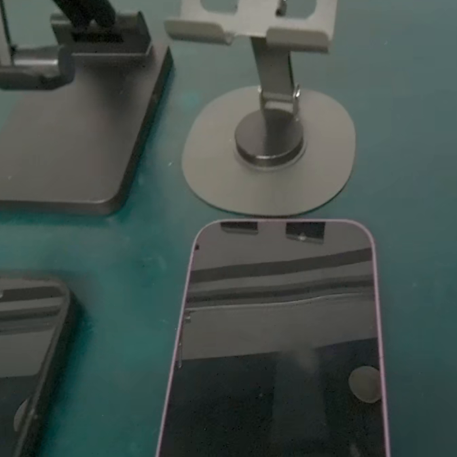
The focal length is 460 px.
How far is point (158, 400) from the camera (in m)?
0.161
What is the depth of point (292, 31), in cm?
16.8
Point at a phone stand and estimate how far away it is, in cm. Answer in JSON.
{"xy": [271, 140], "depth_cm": 22.6}
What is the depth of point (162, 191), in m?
0.215
